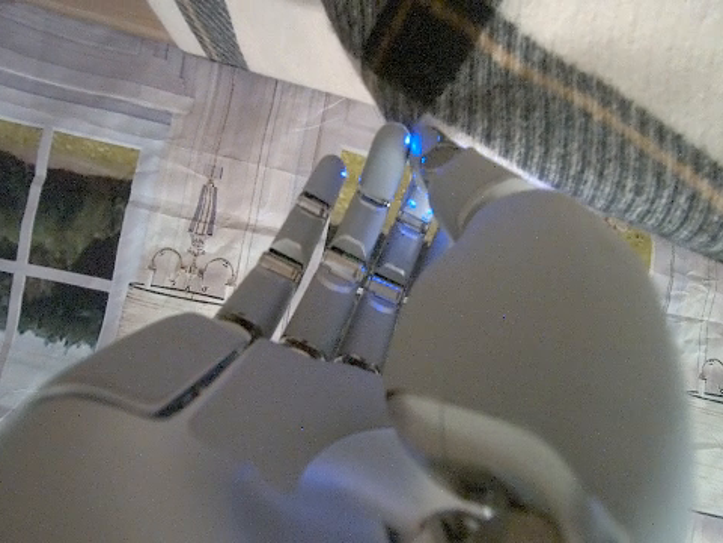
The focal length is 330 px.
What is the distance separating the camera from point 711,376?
32.9cm

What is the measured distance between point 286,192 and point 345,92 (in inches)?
4.16

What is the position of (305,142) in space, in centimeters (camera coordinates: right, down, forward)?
(-5.6, -11.9, 34.7)

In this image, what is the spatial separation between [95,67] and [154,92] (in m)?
0.058

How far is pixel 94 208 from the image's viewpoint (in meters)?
0.344

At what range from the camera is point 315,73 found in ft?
1.027

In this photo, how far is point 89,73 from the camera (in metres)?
0.349

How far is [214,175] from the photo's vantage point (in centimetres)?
34.4

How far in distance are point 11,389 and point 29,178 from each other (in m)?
0.185

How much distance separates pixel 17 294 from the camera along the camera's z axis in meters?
0.342

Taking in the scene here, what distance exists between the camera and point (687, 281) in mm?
338

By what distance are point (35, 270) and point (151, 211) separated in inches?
4.70

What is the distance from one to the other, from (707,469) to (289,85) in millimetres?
565

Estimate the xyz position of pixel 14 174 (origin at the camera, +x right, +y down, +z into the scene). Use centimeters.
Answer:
(-32.8, -8.5, 34.5)

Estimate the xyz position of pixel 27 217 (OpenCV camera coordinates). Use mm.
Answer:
(-316, -46, 344)

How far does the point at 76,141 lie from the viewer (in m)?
0.347

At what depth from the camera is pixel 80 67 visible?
34.9cm

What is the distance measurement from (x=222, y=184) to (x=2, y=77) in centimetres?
21.8

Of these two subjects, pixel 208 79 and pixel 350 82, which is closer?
pixel 350 82
